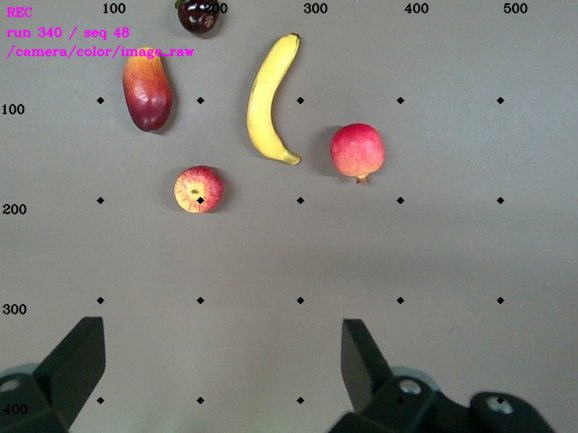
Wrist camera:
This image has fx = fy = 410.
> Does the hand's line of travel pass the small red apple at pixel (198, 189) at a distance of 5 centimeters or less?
no
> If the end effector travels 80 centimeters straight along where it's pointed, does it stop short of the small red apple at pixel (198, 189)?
no
